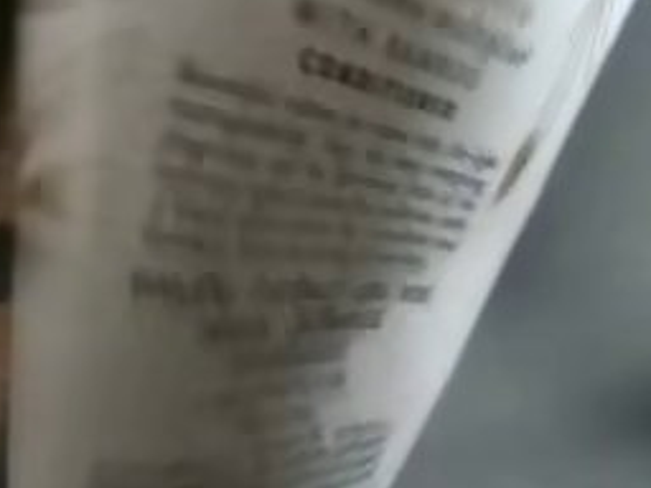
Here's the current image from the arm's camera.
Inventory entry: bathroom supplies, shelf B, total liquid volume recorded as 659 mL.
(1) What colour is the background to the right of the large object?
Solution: The background to the right is grey.
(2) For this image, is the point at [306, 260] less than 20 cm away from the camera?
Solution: yes
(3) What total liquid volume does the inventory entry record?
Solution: 659 mL
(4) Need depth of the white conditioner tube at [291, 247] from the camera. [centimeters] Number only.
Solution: 6.9
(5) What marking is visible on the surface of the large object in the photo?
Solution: The surface bears several lines of dark, blurred printed text.
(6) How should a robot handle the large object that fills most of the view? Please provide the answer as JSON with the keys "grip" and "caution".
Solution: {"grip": "Hold it firmly but gently across its body.", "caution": "Avoid squeezing hard, as it may deform or release its contents."}
